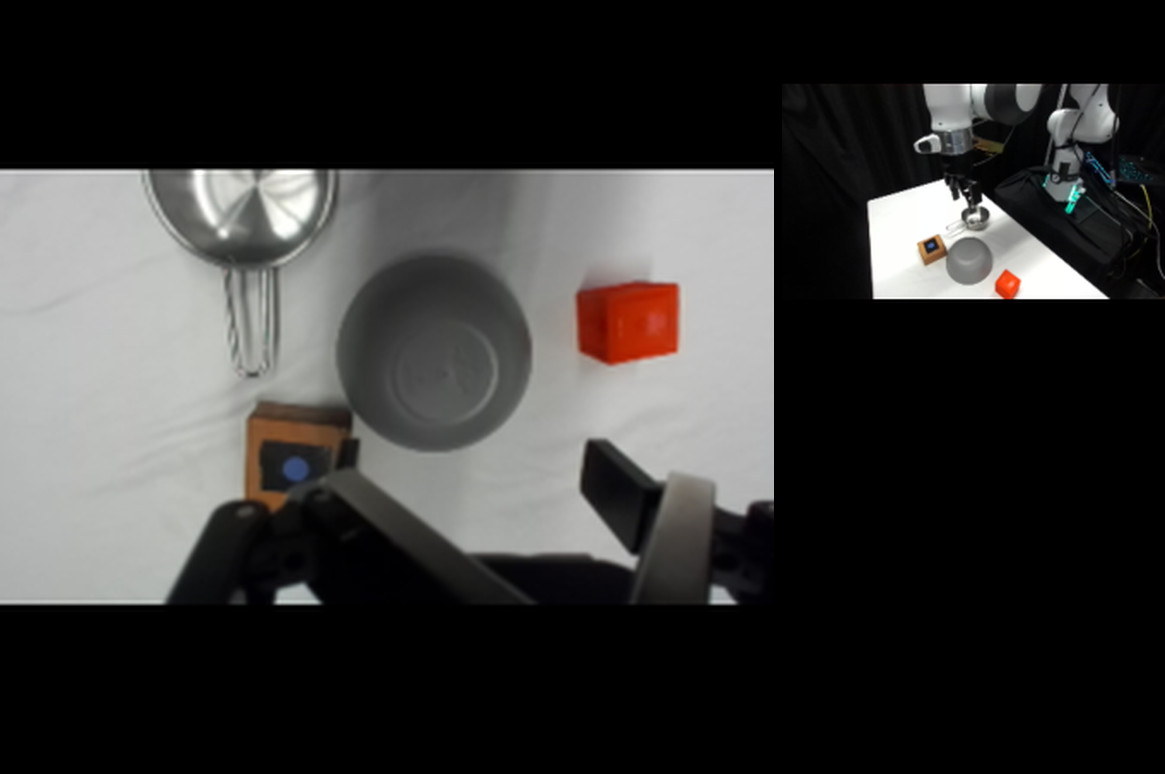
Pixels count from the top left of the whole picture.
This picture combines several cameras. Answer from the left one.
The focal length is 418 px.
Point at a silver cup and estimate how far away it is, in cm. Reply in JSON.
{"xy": [243, 212], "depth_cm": 34.5}
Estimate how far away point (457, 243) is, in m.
0.367
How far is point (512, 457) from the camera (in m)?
0.424
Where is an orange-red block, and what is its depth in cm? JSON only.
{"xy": [627, 323], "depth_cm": 34.1}
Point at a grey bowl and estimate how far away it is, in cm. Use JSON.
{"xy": [433, 350], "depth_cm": 32.8}
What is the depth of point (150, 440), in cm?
40.0
